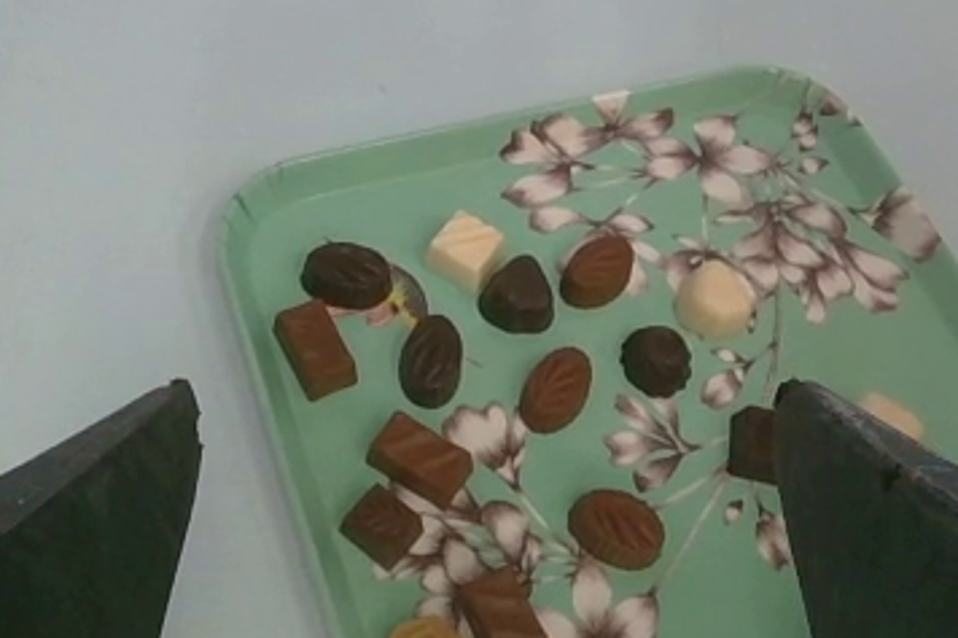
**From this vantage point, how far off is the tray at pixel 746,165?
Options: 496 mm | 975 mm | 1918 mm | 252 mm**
496 mm

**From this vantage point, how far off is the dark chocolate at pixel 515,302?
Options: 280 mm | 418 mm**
418 mm

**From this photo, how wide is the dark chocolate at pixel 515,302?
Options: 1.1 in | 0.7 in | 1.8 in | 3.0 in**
1.1 in

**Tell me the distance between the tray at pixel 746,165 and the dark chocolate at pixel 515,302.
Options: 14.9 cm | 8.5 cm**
14.9 cm

